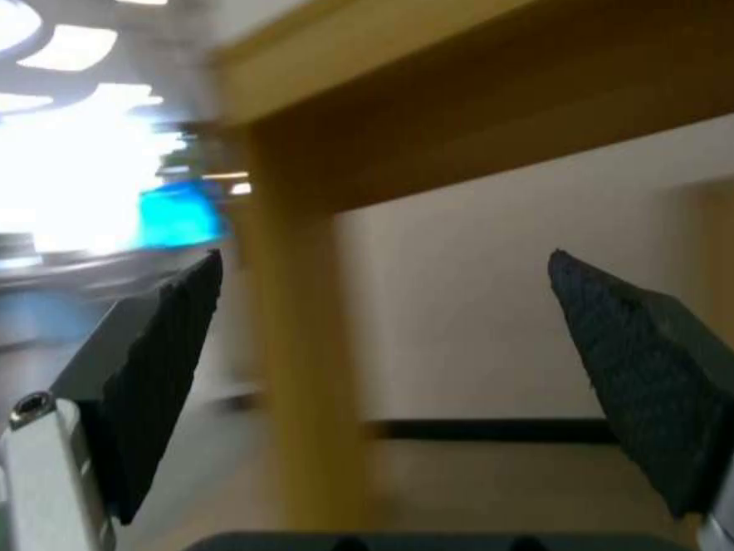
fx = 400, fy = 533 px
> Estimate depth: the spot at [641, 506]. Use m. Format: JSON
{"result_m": 0.794}
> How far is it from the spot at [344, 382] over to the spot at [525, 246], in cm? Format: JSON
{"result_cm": 53.1}
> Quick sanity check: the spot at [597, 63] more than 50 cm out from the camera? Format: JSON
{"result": true}
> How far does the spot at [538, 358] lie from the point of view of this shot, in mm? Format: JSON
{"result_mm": 1065}
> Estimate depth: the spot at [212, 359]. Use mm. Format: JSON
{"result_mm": 1790}
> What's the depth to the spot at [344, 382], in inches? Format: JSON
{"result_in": 36.4}
